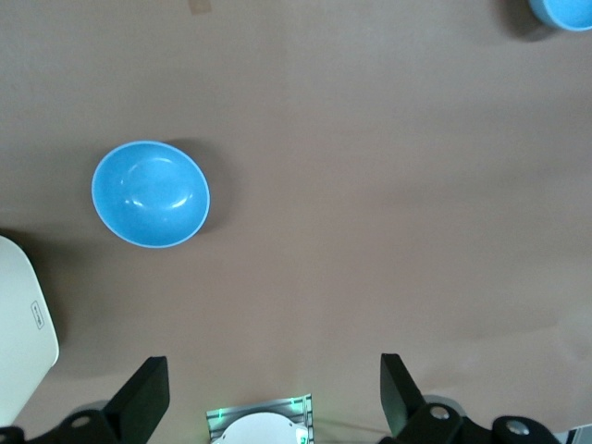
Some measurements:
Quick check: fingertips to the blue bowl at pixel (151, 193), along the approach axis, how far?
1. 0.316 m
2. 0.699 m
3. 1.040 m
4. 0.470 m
1

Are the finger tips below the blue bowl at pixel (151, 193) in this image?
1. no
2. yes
2

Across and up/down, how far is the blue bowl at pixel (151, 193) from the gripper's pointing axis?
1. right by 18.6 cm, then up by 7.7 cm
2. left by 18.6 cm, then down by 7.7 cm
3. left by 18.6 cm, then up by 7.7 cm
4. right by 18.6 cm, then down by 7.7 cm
3

